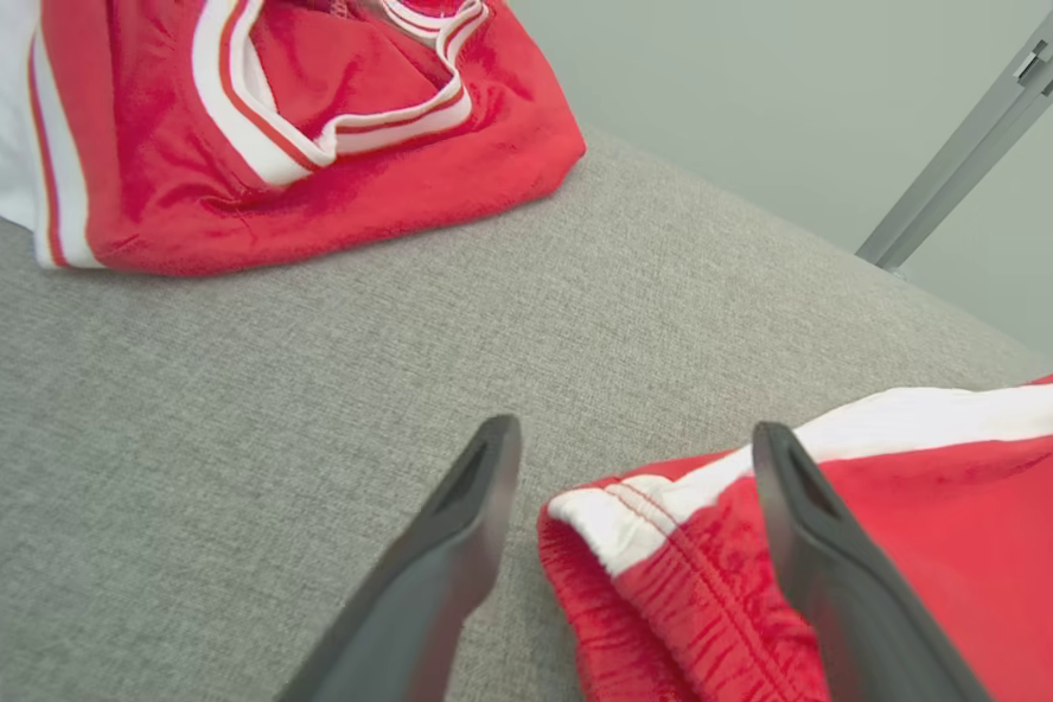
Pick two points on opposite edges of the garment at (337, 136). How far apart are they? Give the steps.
Physical span ≈ 18.9 cm
Edge pixels: (36, 136), (581, 136)
Apparent span = 581 − 36 = 545 px
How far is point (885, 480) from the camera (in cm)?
19.1
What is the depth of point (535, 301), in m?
0.203
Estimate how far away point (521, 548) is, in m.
0.148
